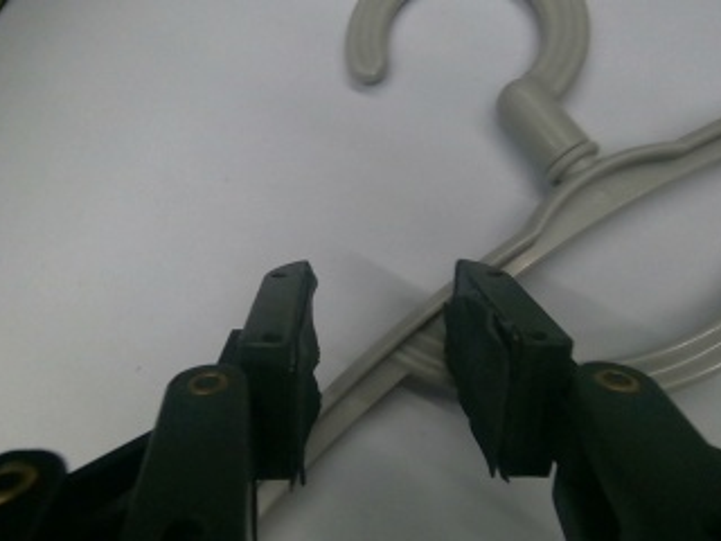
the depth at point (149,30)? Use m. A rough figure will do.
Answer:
0.15m
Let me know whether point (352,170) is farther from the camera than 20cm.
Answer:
nope
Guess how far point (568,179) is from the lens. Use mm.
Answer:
120mm
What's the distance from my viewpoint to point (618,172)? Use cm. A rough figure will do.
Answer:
12cm
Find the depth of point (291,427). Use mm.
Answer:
71mm
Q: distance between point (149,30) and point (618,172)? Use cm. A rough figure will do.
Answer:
14cm
